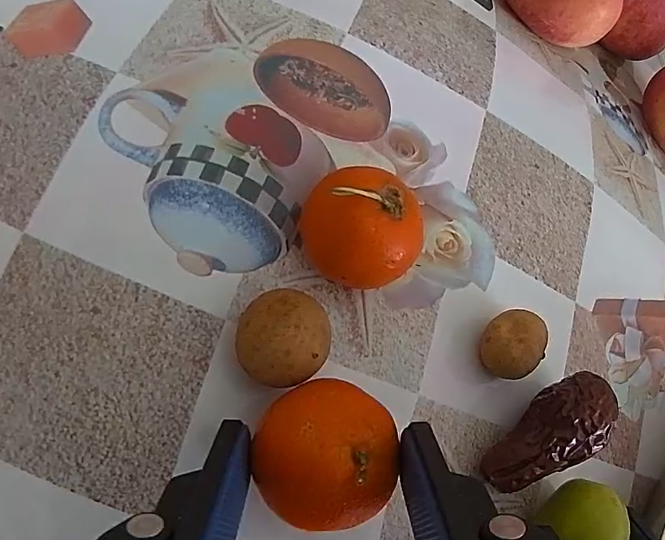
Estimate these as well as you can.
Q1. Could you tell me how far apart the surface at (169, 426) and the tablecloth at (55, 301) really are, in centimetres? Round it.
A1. Approx. 5 cm.

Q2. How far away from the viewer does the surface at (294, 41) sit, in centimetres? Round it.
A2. Approx. 17 cm.

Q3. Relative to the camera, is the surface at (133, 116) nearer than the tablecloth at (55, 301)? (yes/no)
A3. No.

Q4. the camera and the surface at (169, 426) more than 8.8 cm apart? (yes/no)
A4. Yes.

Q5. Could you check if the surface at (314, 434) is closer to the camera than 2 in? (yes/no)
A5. No.

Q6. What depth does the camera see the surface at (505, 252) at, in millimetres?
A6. Approx. 184 mm.

